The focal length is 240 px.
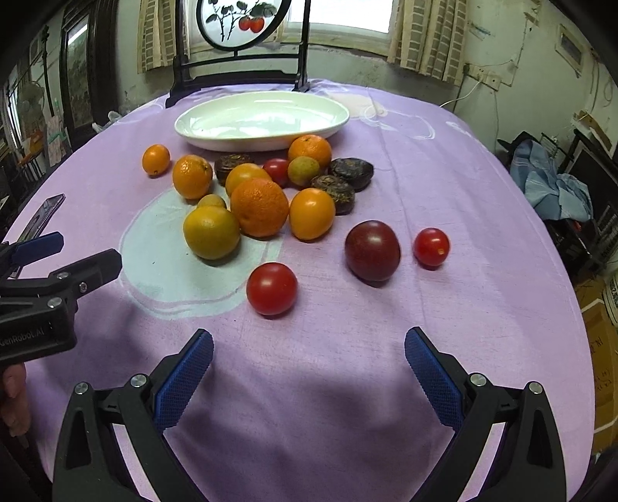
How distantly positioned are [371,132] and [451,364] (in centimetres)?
35.4

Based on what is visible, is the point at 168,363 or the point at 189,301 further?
the point at 189,301

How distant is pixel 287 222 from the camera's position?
0.615 ft

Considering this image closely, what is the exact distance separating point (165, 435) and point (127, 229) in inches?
7.17

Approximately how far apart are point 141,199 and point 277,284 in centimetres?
19.8

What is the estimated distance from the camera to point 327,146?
220 millimetres

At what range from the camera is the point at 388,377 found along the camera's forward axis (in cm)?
11.9

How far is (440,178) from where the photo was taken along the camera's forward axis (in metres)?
0.257

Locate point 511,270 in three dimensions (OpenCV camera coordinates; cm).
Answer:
(19.9, 0.7, 17.2)

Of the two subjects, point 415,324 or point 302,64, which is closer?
point 415,324

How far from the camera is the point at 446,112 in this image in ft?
1.605

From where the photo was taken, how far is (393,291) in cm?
15.6

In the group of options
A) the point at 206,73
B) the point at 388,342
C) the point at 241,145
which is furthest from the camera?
the point at 206,73

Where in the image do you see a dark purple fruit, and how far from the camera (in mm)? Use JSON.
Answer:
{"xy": [372, 250], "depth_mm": 142}

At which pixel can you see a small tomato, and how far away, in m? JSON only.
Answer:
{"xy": [431, 246], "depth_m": 0.159}

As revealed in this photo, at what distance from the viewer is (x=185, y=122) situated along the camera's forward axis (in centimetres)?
27.4

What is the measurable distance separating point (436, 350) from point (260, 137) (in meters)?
0.230

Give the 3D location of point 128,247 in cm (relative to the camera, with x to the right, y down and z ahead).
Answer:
(-15.8, -1.4, 16.3)

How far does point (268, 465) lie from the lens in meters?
0.086
